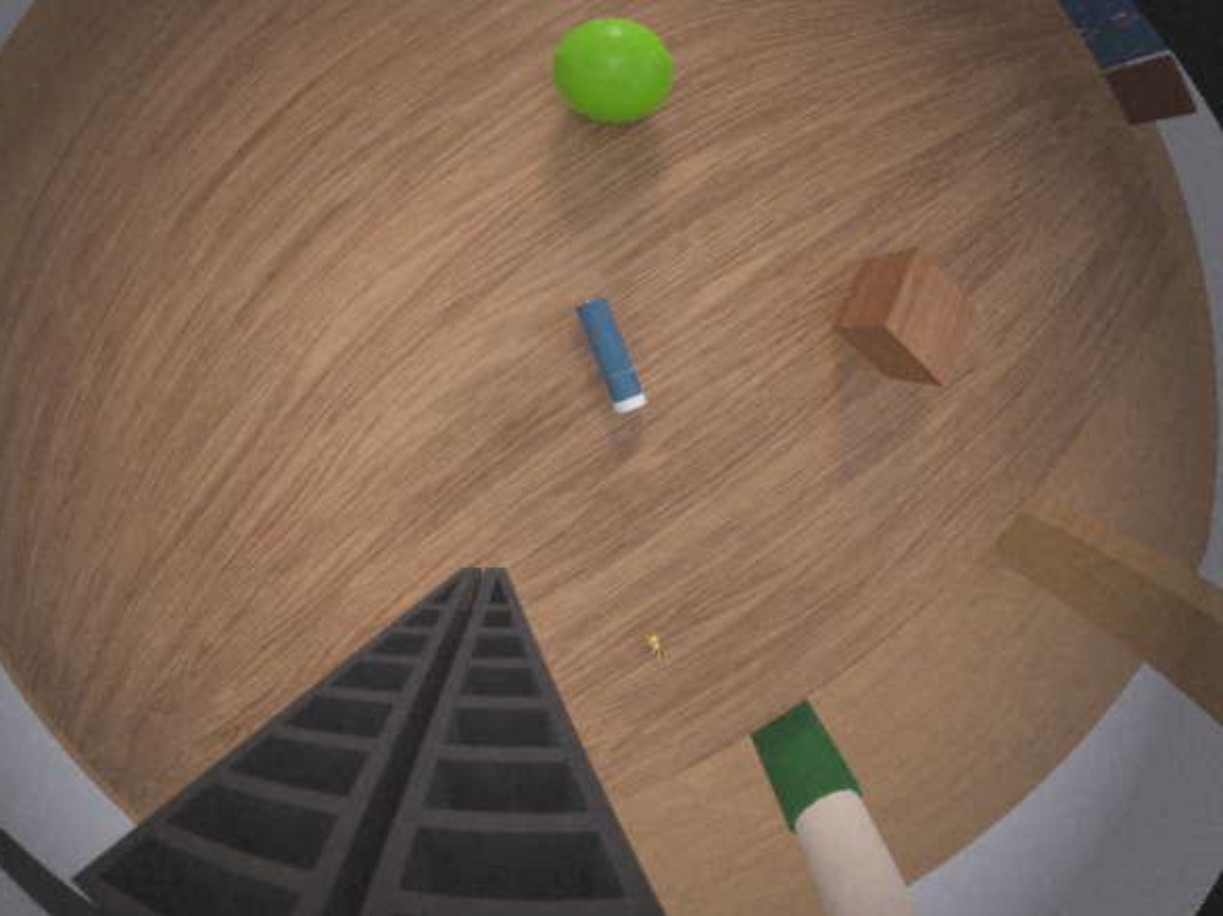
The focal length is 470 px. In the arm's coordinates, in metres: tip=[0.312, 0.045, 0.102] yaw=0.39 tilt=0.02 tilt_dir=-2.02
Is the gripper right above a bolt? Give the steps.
Bolt: at (654, 643)
Going straight down, the gripper lands at: (523, 469)
Gap right in the picture ≈ 0.086 m
Gap up in the picture ≈ -0.124 m
Picture right, in the arm's axes = (cos(yaw), sin(yaw)) = (cos(0.39), sin(0.39)) = (0.925, 0.380)
Picture up, in the arm's axes = (-sin(yaw), cos(yaw)) = (-0.380, 0.925)
Move = gap right × picture right + gap up × picture up = 0.086 × (0.925, 0.380) + (-0.124) × (-0.380, 0.925) = (0.127, -0.082) m
Target = tip + move = (0.312, 0.045) + (0.127, -0.082) = (0.439, -0.037) m
Length of the move = √(0.127² + (-0.082)²) = 0.151 m
Lined up (within 0.02 m)? 0.151 ≥ 0.02, so no
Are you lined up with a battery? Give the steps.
Battery: at (610, 355)
Going straight down, the gripper lands at: (523, 469)
Gap right in the picture ≈ 0.052 m
Gap up in the picture ≈ 0.068 m
Picture right, in the arm's axes = (cos(yaw), sin(yaw)) = (cos(0.39), sin(0.39)) = (0.925, 0.380)
Picture up, in the arm's axes = (-sin(yaw), cos(yaw)) = (-0.380, 0.925)
Move = gap right × picture right + gap up × picture up = 0.052 × (0.925, 0.380) + 0.068 × (-0.380, 0.925) = (0.022, 0.083) m
Target = tip + move = (0.312, 0.045) + (0.022, 0.083) = (0.334, 0.128) m
Length of the move = √(0.022² + 0.083²) = 0.086 m
Lined up (within 0.02 m)? 0.086 ≥ 0.02, so no
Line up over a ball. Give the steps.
Ball: at (612, 69)
Going straight down, the gripper lands at: (523, 469)
Gap right in the picture ≈ 0.054 m
Gap up in the picture ≈ 0.221 m
Picture right, in the arm's axes = (cos(yaw), sin(yaw)) = (cos(0.39), sin(0.39)) = (0.925, 0.380)
Picture up, in the arm's axes = (-sin(yaw), cos(yaw)) = (-0.380, 0.925)
Move = gap right × picture right + gap up × picture up = 0.054 × (0.925, 0.380) + 0.221 × (-0.380, 0.925) = (-0.034, 0.225) m
Target = tip + move = (0.312, 0.045) + (-0.034, 0.225) = (0.278, 0.270) m
Length of the move = √((-0.034)² + 0.225²) = 0.228 m
Lined up before moving (within 0.02 m)? 0.228 ≥ 0.02, so no
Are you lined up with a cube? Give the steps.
Cube: at (906, 318)
Going straight down, the gripper lands at: (523, 469)
Gap right in the picture ≈ 0.217 m
Gap up in the picture ≈ 0.101 m
Picture right, in the arm's axes = (cos(yaw), sin(yaw)) = (cos(0.39), sin(0.39)) = (0.925, 0.380)
Picture up, in the arm's axes = (-sin(yaw), cos(yaw)) = (-0.380, 0.925)
Move = gap right × picture right + gap up × picture up = 0.217 × (0.925, 0.380) + 0.101 × (-0.380, 0.925) = (0.162, 0.176) m
Target = tip + move = (0.312, 0.045) + (0.162, 0.176) = (0.474, 0.221) m
Length of the move = √(0.162² + 0.176²) = 0.239 m
Lined up (within 0.02 m)? 0.239 ≥ 0.02, so no
